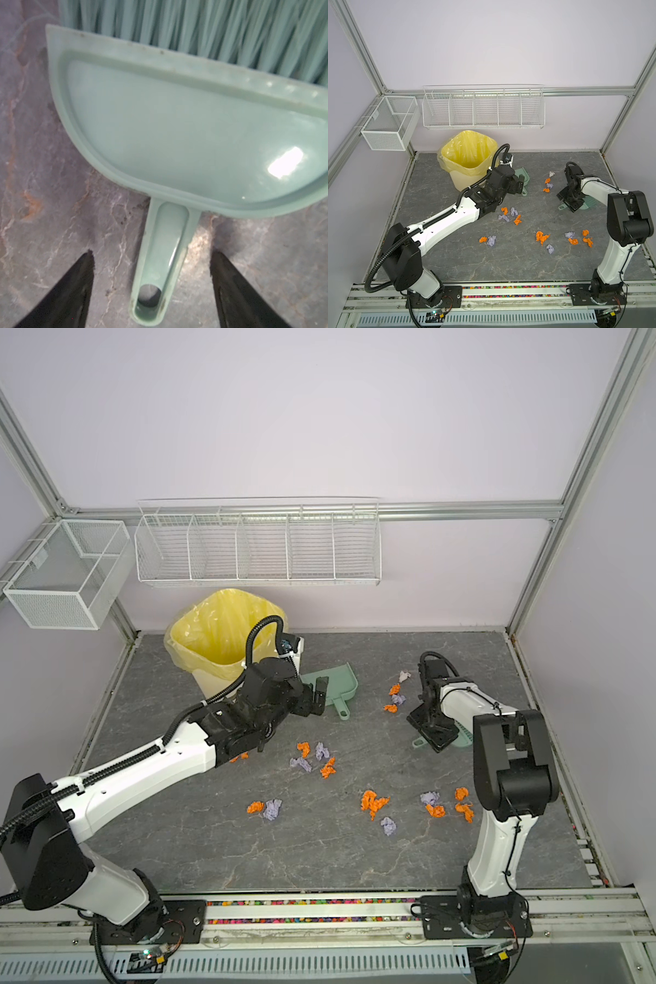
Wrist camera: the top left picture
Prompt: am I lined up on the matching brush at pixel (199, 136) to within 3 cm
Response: No.

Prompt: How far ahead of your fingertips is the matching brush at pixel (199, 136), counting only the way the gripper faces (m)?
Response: 0.008 m.

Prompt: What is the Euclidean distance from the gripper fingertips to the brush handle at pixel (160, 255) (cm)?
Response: 0.6 cm.

